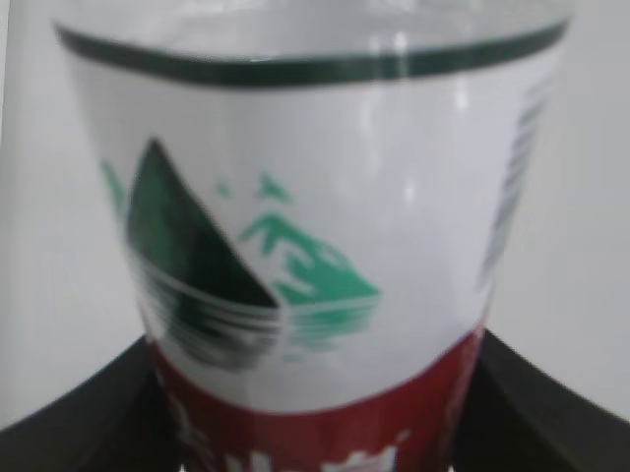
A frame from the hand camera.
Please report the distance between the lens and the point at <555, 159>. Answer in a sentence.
It's roughly 9.6 in from the lens.
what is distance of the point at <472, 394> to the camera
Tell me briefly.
About 3.6 in from the camera.
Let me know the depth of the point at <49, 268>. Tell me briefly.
Somewhere near 13.6 in.
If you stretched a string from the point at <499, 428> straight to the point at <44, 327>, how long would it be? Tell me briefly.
Around 13.2 in, point to point.
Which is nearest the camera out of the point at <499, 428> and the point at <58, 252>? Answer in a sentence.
The point at <499, 428> is nearer the lens.
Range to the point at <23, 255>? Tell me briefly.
Somewhere near 13.7 in.
